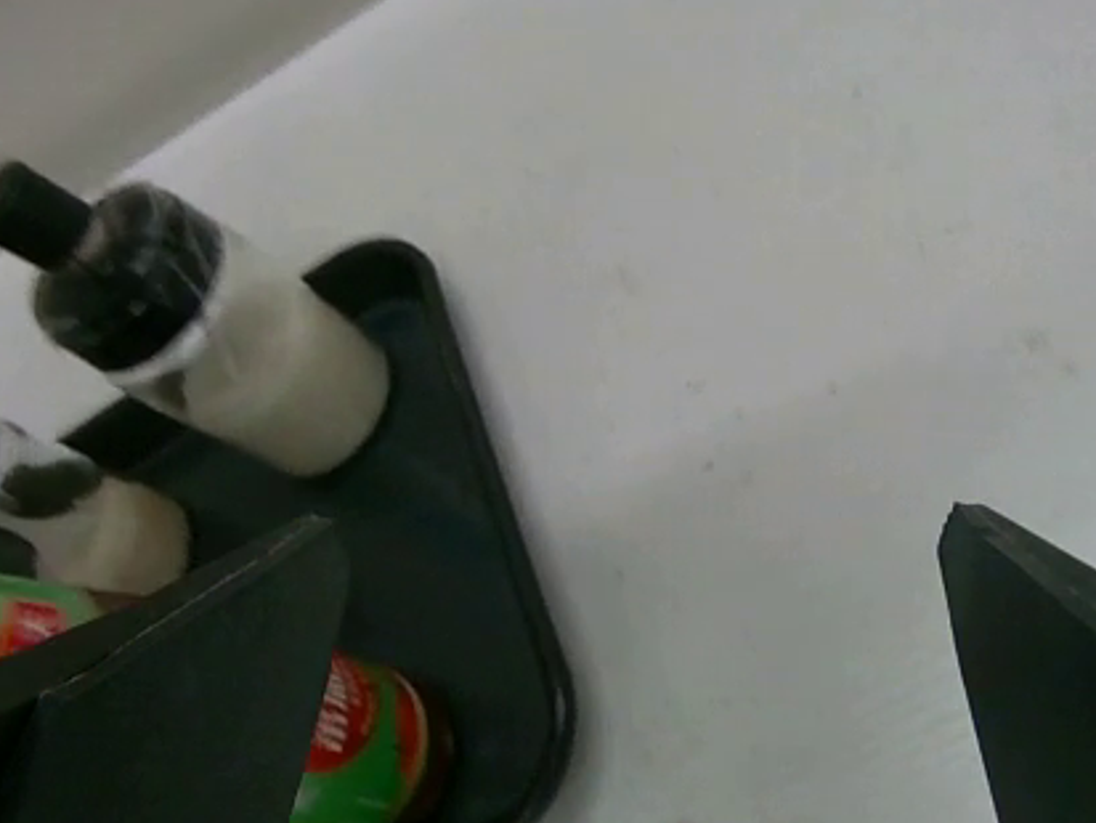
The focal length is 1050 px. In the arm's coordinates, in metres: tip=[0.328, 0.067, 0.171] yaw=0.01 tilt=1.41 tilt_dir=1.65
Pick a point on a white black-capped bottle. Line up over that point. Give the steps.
White black-capped bottle: pixel (213, 335)
Spot straight below the gripper: (909, 741)
Error right in the picture ≈ -0.184 m
Error up in the picture ≈ 0.127 m
Picture right, in the arm's axes = (cos(yaw), sin(yaw)) = (cos(0.01), sin(0.01)) = (1.000, 0.010)
Picture up, in the arm's axes = (-sin(yaw), cos(yaw)) = (-0.010, 1.000)
Move = error right × picture right + error up × picture up = -0.184 × (1.000, 0.010) + 0.127 × (-0.010, 1.000) = (-0.185, 0.125) m
New position = tip + move = (0.328, 0.067) + (-0.185, 0.125) = (0.143, 0.192) m
Length of the move = √((-0.185)² + 0.125²) = 0.223 m
Lined up to begin with (within 0.02 m)? 0.223 ≥ 0.02, so no
